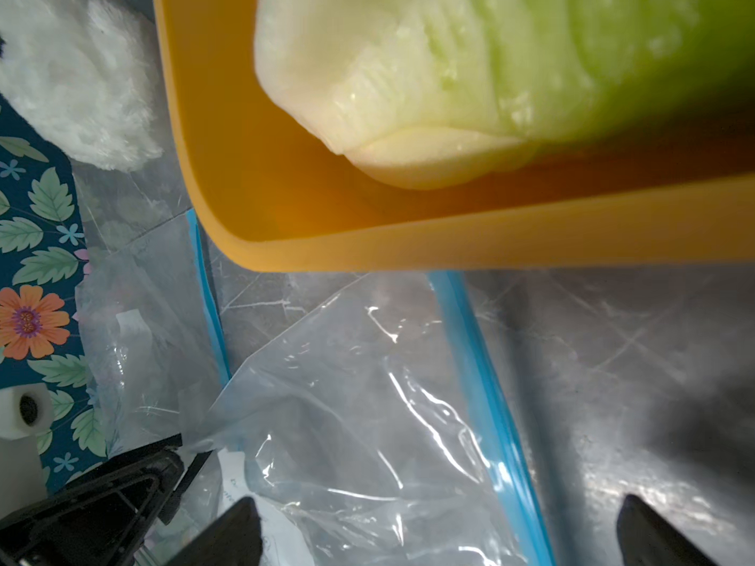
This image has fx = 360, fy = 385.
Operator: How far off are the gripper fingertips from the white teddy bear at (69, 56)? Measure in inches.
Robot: 11.8
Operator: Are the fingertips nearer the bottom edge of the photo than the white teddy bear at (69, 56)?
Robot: yes
